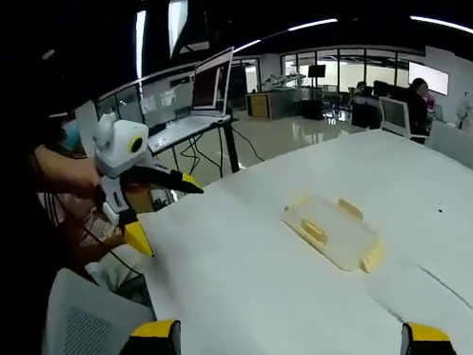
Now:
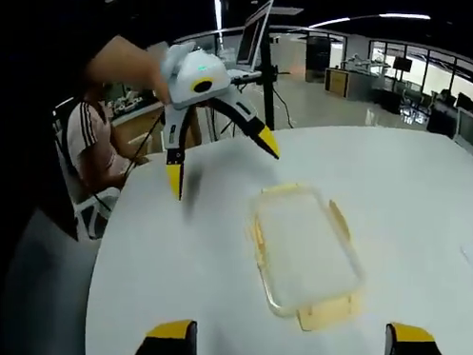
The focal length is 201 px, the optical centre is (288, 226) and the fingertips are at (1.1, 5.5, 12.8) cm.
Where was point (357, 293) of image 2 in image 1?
[380, 243]
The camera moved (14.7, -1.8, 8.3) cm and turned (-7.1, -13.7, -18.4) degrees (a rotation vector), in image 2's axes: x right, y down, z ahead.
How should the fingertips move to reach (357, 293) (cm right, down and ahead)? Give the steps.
Match in image 1: (380, 243)
Lens distortion: too large to triangulate
Depth by eye ≈ 20.0 cm
Right of the camera ≈ 7.4 cm
Down from the camera ≈ 7.2 cm
From the fingertips = (right, down, depth) - fingertips = (7.4, 7.2, 20.0) - (1.1, 5.5, 12.8) = (6.3, 1.7, 7.2) cm
Between the fingers? no
